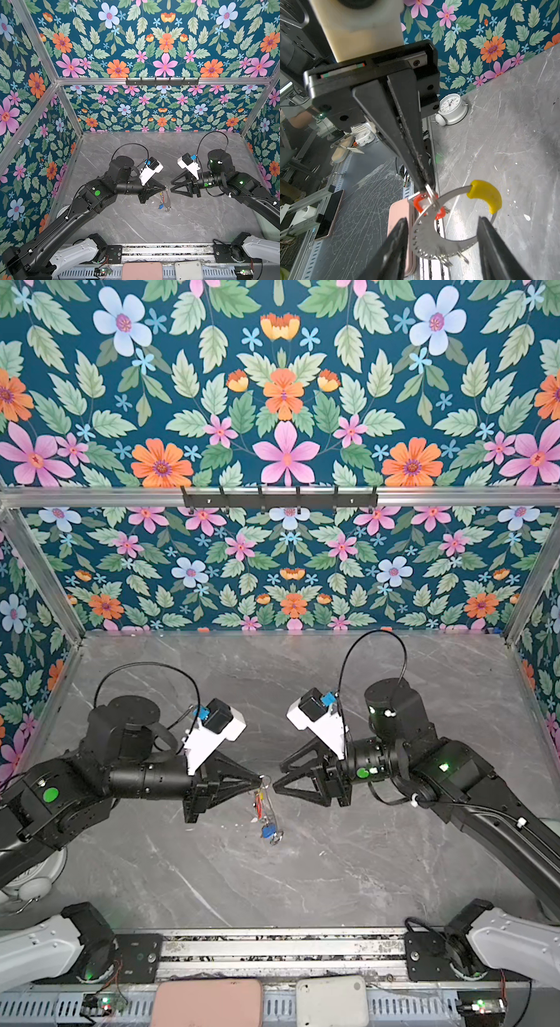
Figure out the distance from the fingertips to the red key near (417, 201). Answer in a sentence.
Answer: The gap is 1.0 inches.
